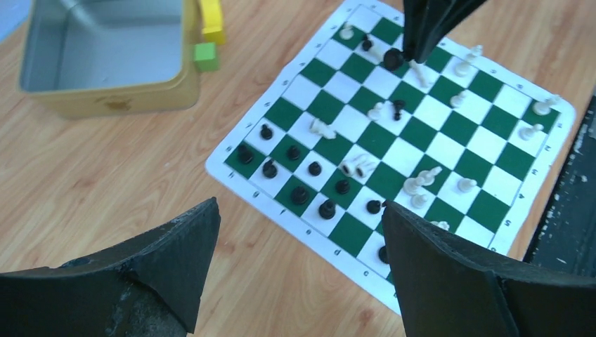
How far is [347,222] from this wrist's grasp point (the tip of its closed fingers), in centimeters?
19.8

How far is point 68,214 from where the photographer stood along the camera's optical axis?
34.2 centimetres

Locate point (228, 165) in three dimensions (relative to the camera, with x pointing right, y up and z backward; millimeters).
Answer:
(-88, 7, -357)

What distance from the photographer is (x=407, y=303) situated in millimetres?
115

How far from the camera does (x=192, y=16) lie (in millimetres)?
380

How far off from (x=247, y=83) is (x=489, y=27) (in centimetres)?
34.3

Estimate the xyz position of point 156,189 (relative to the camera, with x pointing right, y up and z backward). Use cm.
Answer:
(-17.0, -2.1, -35.0)

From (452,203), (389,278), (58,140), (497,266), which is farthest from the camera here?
(58,140)

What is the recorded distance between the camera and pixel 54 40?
390 mm

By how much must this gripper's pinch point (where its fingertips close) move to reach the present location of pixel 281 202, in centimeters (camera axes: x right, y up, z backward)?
(-2.3, -1.8, -19.5)

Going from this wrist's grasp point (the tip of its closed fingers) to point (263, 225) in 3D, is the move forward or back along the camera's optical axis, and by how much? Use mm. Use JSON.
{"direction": "forward", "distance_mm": 188}

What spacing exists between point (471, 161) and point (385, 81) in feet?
0.473

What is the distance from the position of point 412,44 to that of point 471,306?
0.829 ft

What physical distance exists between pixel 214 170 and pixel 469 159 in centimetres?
30.1

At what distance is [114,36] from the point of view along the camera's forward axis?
0.412 metres

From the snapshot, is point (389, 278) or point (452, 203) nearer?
point (389, 278)

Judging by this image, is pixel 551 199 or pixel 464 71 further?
pixel 464 71

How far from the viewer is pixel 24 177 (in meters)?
0.354

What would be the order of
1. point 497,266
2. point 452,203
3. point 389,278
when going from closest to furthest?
point 497,266
point 389,278
point 452,203

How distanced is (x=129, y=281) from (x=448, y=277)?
0.082 metres

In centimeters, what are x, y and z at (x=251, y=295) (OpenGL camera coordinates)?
(-5.4, -12.9, -31.6)

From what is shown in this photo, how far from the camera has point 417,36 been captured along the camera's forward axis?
10.18 inches

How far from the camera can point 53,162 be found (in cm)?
36.0

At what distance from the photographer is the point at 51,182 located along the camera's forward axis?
35.3cm

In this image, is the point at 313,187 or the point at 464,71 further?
the point at 464,71

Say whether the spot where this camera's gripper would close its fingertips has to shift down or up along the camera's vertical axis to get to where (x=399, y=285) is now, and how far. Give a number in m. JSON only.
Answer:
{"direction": "down", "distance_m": 0.029}

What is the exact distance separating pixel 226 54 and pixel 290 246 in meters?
0.265
